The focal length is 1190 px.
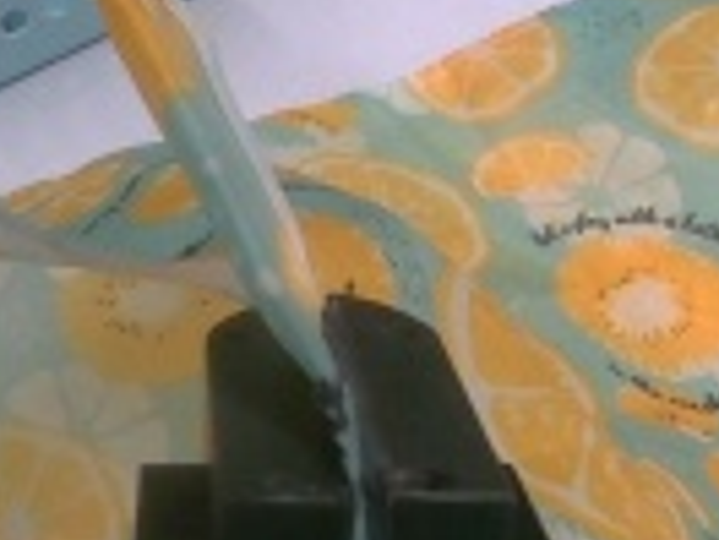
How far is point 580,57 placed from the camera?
0.350 meters

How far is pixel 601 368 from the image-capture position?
0.295 meters

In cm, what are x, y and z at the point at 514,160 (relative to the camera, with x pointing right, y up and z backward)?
(4.2, 3.0, -34.0)

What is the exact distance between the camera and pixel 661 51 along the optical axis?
13.52 inches

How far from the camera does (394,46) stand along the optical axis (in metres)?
0.383

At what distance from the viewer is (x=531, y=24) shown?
0.359 metres

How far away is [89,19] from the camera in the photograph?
37.5cm

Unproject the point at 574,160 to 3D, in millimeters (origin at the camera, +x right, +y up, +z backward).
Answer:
(57, 29, -337)

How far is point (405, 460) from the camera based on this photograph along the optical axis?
0.265 feet

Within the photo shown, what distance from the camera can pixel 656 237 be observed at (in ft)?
1.057

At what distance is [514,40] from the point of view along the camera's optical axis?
357 mm
